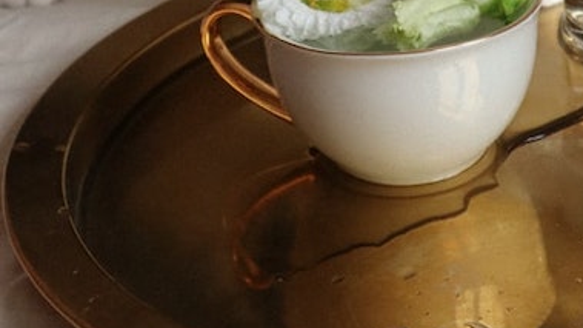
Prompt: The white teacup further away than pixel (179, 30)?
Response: No

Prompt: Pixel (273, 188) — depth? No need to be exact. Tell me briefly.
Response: The picture puts pixel (273, 188) at a depth of 0.92 metres.

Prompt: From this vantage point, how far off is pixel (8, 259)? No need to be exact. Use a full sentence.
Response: From where the picture was taken, pixel (8, 259) is about 0.90 metres away.

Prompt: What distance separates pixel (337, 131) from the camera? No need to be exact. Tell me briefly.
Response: The distance from the camera to pixel (337, 131) is 0.89 metres.

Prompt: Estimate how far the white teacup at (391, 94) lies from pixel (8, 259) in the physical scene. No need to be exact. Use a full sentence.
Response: distance from pixel (8, 259) to the white teacup at (391, 94) is roughly 0.16 metres

